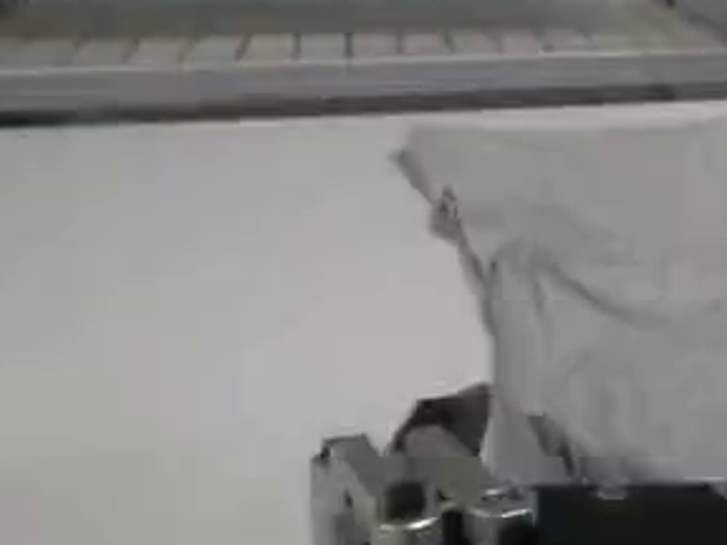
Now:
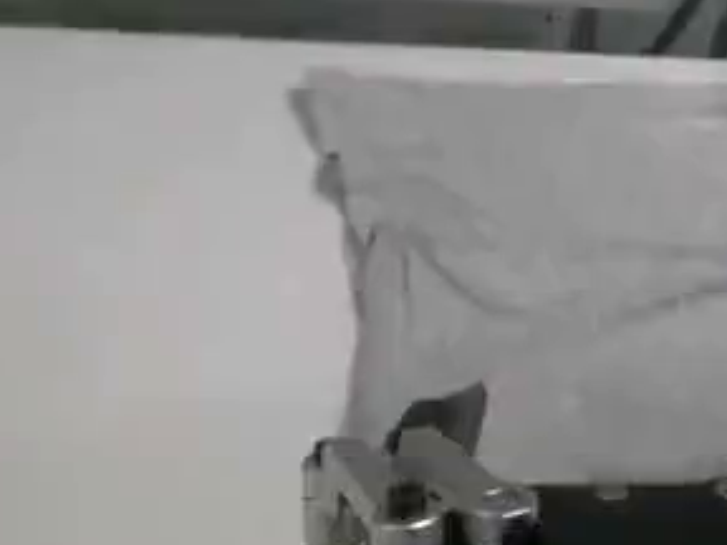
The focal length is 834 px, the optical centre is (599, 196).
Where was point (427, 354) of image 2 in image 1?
[571, 361]
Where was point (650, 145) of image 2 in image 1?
out of view
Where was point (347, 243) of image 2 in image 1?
[468, 273]
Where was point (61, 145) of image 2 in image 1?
[183, 211]
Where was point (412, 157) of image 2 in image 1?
[524, 194]
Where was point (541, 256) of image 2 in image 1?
[672, 267]
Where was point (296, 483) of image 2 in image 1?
hidden
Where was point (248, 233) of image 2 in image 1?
[371, 270]
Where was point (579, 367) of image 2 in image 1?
out of view
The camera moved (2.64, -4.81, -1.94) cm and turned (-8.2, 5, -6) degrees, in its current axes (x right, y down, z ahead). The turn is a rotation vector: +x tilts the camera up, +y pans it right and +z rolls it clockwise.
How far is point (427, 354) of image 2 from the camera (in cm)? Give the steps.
Same point in image 1: (571, 361)
Lens distortion: small
Without the rotation = (571, 361) rotated by (8.2, -5, 6) degrees = (488, 233)
Disparity in y = 233 - 354 = -121 px
Pixels from centre = 233 - 196 = 37 px
Depth = (focal length × move down - pixels from centre × move ahead) / disparity = (834 × (-4.81) - 37 × (-1.94)) / (-121) = (-4011.54 - (-71.78)) / (-121) = -3939.76 / (-121) = 32.6 cm
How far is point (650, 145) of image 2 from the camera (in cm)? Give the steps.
Same point in image 1: out of view, so can't triangulate
Depth ≈ 50.3 cm
